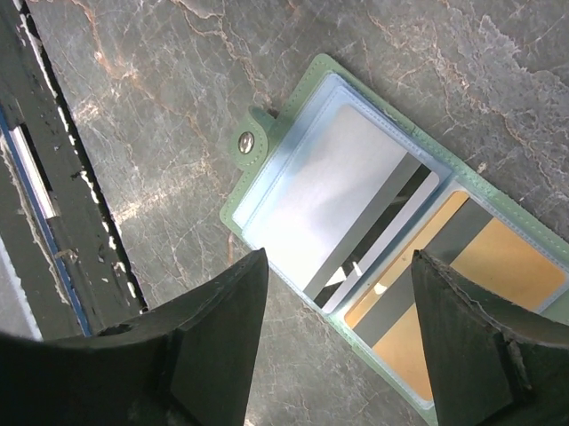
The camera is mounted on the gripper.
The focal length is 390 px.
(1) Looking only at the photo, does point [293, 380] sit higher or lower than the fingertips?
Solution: Lower.
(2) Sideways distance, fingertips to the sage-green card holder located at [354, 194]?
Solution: Right: 0.7cm.
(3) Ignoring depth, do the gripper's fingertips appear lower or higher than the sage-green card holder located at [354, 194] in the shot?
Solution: Lower.
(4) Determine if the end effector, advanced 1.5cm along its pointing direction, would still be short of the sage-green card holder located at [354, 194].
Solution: Yes.
